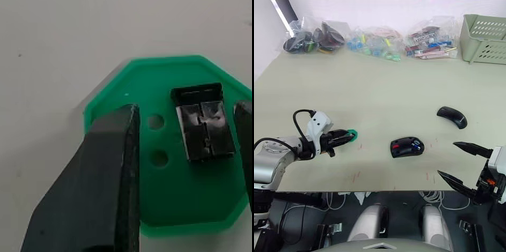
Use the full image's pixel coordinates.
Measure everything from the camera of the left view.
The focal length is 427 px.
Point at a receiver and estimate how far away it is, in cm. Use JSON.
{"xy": [202, 123], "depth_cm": 10.6}
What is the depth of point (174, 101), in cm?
11.0
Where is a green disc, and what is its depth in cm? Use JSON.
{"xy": [170, 196], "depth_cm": 10.0}
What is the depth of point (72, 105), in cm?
11.3
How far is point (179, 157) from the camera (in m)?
0.104
